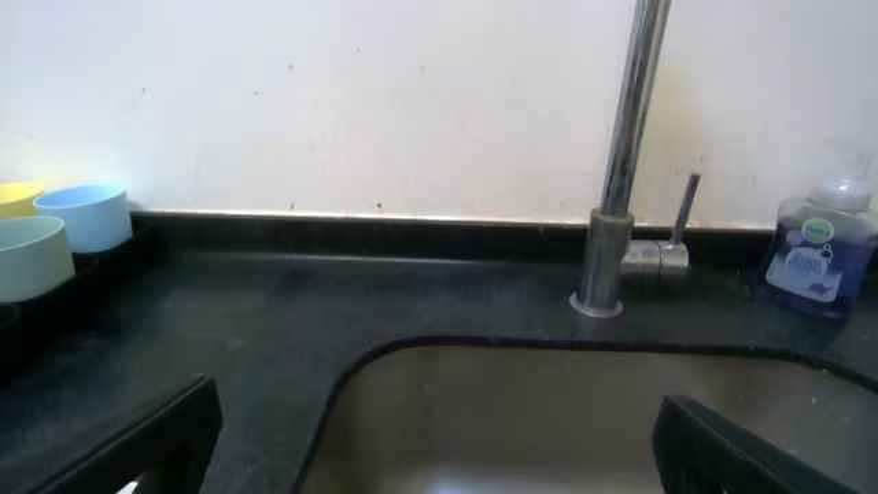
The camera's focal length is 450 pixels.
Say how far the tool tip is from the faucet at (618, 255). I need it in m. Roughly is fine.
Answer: roughly 0.33 m
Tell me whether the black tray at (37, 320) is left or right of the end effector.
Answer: left
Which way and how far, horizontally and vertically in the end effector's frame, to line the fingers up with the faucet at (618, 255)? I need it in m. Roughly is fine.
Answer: 0.15 m right / 0.11 m down
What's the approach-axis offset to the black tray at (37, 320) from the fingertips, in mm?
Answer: roughly 208 mm
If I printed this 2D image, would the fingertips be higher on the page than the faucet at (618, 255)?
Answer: no
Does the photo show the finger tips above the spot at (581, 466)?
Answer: yes
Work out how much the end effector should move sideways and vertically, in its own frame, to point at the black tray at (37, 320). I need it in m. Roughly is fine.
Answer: 0.32 m left / 0.14 m down
